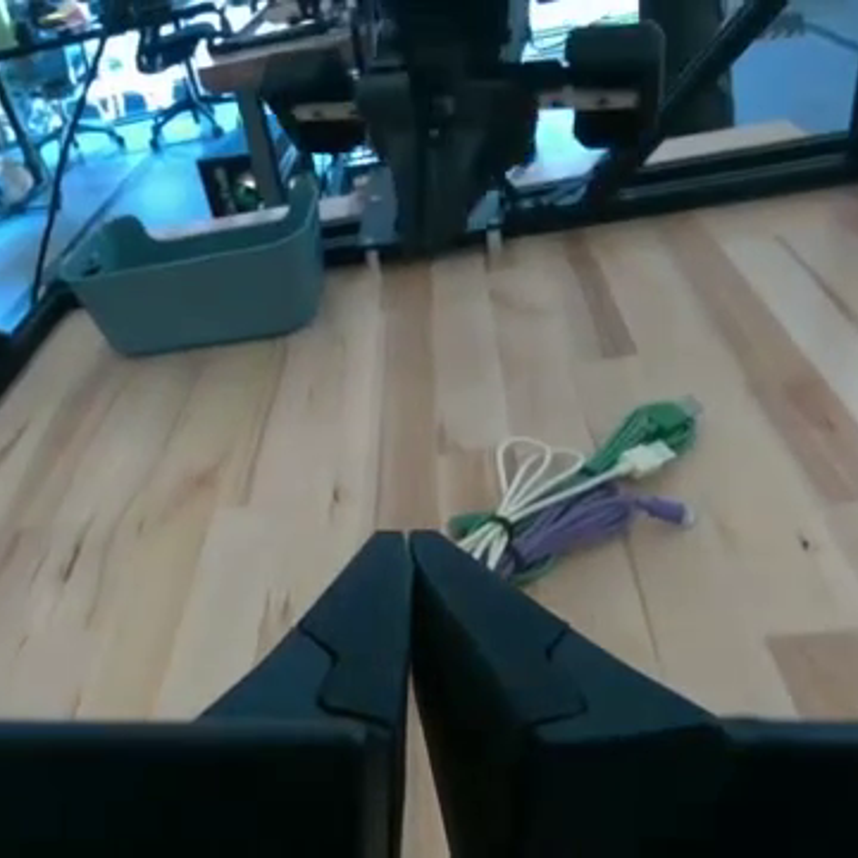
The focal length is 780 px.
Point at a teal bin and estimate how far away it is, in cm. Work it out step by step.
Pixel: (220, 287)
Edge pixels: (83, 302), (320, 249)
Apparent size = sqrt((320 - 83)^2 + (302 - 249)^2) = 243 px
Physical size ≈ 19.8 cm
Distance from the camera = focal length * physical size / apparent size = 780 * 19.8 / 243 = 63.6 cm
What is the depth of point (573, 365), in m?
0.512
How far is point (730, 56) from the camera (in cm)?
58.5
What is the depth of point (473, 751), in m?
0.074
